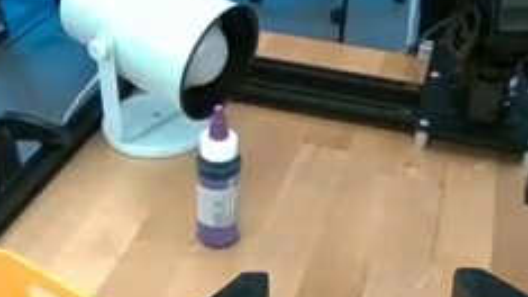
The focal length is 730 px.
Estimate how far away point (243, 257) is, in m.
0.59
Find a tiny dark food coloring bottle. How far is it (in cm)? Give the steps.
Position in the image: (216, 174)
Opposite edges: (217, 109), (217, 246)
Size in the image = 246 − 109 = 137 px
True size ≈ 11.3 cm
Distance = focal length × true size / size in the image = 730 × 11.3 / 137 = 60.2 cm
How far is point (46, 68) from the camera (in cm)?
268.9
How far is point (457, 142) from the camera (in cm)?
74.3
